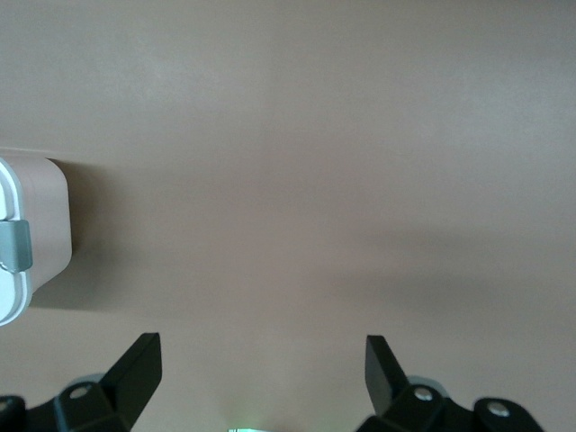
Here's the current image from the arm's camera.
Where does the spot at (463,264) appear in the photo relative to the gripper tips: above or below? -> above
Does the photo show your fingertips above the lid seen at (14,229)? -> no
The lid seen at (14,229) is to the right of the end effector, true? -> no
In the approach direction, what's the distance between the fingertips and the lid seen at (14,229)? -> 0.254 m
